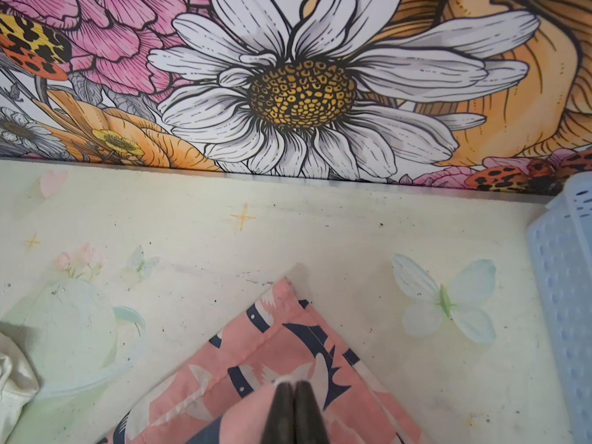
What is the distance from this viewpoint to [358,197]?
1.194 feet

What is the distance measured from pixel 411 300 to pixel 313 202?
0.154m

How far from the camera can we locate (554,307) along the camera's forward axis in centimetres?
27.0

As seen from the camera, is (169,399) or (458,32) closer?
(458,32)

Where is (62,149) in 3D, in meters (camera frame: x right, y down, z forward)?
(-0.373, -0.108, 0.468)

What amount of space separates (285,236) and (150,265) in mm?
183

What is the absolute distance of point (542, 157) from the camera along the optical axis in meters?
0.289

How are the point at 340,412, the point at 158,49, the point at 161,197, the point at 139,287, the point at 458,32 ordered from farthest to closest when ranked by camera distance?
1. the point at 161,197
2. the point at 139,287
3. the point at 340,412
4. the point at 158,49
5. the point at 458,32

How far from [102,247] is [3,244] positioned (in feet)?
0.579

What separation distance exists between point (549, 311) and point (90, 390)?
0.502 m

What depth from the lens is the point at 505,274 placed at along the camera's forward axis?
30.7 centimetres

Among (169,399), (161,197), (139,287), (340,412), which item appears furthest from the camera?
(161,197)

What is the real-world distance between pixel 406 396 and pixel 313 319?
11.3cm

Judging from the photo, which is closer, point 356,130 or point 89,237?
point 356,130

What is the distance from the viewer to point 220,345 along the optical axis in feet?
1.094

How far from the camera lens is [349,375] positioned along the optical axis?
30.0 centimetres

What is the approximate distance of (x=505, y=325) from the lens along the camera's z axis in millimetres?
291

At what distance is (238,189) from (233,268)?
10.3 centimetres

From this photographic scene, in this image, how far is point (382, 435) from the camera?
27.6cm

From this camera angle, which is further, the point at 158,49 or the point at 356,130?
the point at 356,130

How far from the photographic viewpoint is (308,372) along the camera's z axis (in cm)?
30.8

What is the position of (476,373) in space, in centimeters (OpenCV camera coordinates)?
(17.4, 13.8, 28.2)

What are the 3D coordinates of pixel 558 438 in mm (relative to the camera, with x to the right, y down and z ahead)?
(231, 179, 255)
